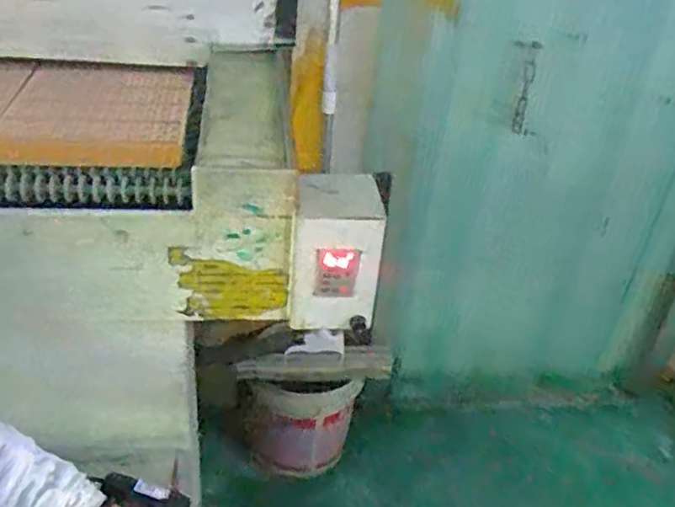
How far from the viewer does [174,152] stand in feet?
3.726

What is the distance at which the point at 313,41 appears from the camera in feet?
4.473

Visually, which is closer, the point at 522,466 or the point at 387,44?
the point at 387,44

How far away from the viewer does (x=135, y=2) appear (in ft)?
4.663

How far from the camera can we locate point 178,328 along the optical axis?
100.9cm

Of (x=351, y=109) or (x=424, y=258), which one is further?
(x=424, y=258)

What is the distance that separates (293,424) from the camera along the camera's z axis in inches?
62.34

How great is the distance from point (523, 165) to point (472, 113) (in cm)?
18.2

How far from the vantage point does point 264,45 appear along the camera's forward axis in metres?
1.367

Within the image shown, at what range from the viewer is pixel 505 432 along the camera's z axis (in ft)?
6.109

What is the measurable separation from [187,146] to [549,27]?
79.0cm

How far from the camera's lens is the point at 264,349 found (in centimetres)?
153.8

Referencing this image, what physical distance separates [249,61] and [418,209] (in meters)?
0.775

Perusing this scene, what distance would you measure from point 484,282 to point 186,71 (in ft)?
3.322

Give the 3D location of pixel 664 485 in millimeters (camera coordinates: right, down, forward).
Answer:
(854, 606, 1692)

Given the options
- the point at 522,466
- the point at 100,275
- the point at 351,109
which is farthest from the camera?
the point at 522,466

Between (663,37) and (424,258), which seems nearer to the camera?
(663,37)

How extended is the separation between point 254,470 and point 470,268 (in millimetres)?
822

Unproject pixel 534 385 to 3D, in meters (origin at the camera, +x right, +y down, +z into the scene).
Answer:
(0.565, 0.378, 1.861)

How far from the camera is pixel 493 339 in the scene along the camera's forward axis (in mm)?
1893

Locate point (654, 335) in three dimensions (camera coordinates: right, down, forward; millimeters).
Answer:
(841, 218, 1720)

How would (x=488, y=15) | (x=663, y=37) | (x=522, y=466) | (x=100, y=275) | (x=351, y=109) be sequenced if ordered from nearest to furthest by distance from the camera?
(x=100, y=275), (x=663, y=37), (x=488, y=15), (x=351, y=109), (x=522, y=466)

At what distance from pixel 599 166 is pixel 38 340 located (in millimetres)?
1254
